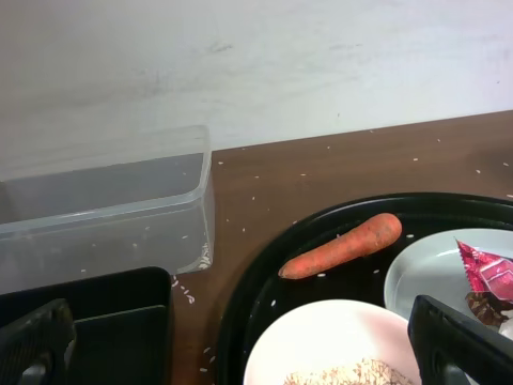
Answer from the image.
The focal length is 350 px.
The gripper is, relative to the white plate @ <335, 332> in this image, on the left.
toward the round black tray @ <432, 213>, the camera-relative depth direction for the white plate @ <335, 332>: farther
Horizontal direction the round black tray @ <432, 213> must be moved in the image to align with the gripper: left.
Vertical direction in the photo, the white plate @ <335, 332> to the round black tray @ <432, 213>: up.
